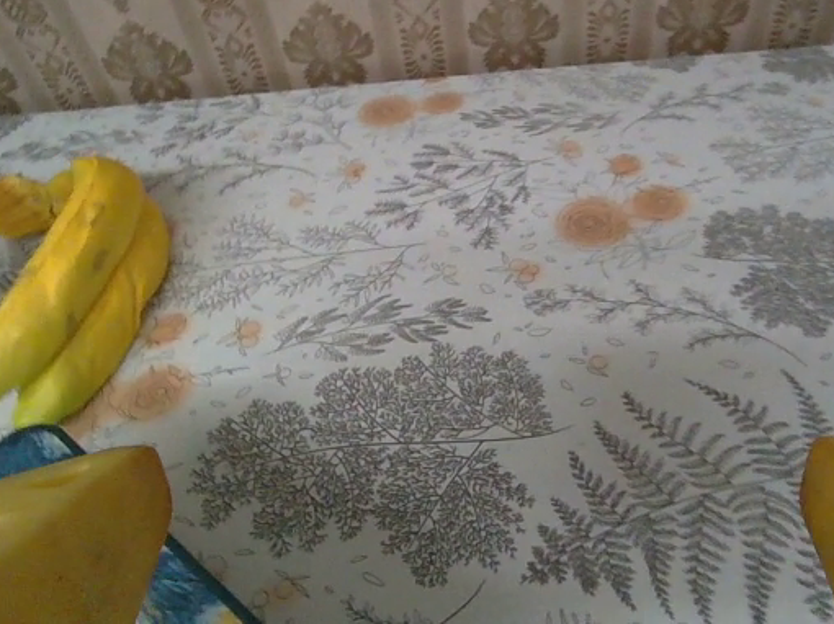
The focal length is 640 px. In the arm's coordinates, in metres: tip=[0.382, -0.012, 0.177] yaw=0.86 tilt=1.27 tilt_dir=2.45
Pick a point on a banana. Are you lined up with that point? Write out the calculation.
Banana: pixel (64, 280)
Spot straight below the gripper: below the image
Offset right in the image: about -0.194 m
Offset up in the image: about 0.153 m
Image right, in the arm's axes = (cos(yaw), sin(yaw)) = (cos(0.86), sin(0.86)) = (0.652, 0.758)
Image up, in the arm's axes = (-sin(yaw), cos(yaw)) = (-0.758, 0.652)
Move = offset right * image right + offset up * image up = -0.194 * (0.652, 0.758) + 0.153 * (-0.758, 0.652) = (-0.242, -0.047) m
Goal = tip + move = (0.382, -0.012) + (-0.242, -0.047) = (0.140, -0.059) m
Distance to move = sqrt((-0.242)^2 + (-0.047)^2) = 0.247 m
Lined up (within 0.02 m)? 0.247 >= 0.02, so no
